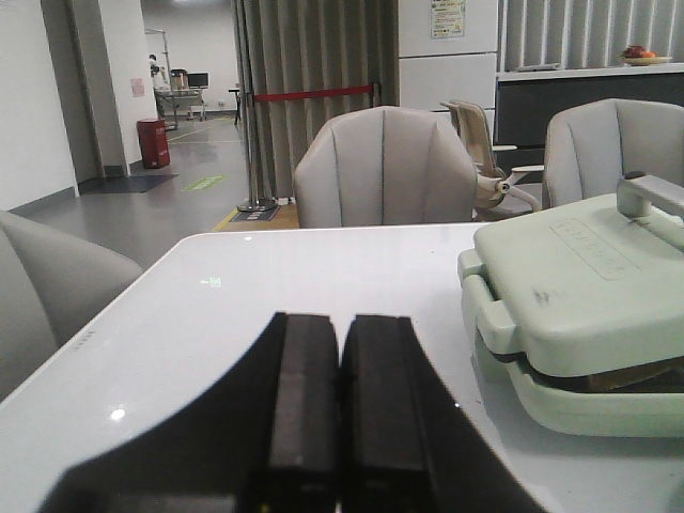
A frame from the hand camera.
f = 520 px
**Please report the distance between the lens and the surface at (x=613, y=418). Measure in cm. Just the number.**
34.6

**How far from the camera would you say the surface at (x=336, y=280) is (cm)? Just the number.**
72.1

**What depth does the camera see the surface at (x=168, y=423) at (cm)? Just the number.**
7.4

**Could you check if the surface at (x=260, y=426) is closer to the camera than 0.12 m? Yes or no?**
Yes

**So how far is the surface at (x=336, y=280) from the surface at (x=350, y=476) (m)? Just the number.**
0.649

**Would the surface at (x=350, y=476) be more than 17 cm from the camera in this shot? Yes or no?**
No

